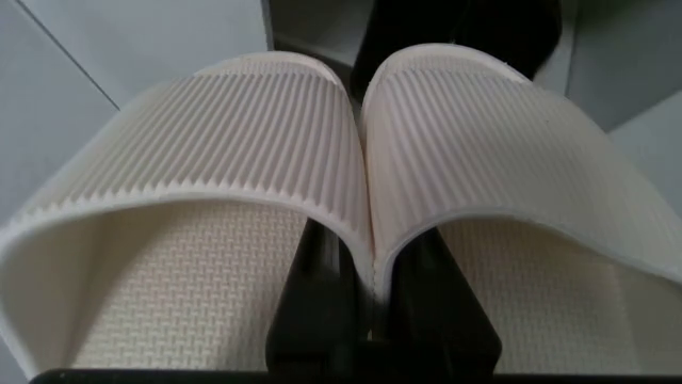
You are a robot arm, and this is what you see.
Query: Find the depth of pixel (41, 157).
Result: Around 0.627 metres.
